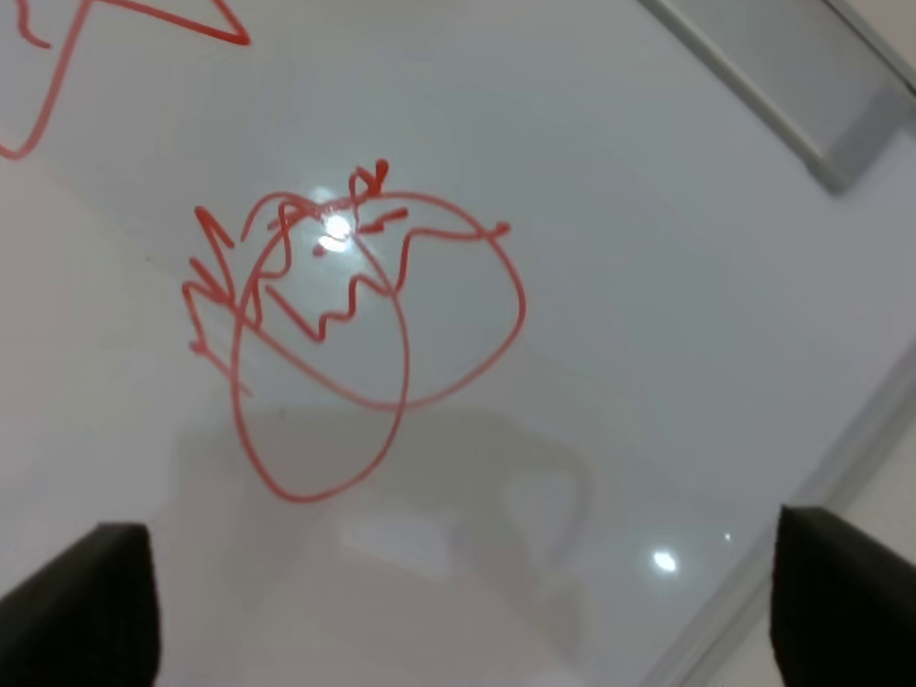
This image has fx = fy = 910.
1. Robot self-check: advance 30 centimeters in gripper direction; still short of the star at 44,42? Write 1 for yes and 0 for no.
0
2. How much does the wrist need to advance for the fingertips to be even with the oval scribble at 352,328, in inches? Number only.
7.0
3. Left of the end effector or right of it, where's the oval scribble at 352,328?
left
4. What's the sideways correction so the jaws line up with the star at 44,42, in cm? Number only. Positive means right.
-11.6
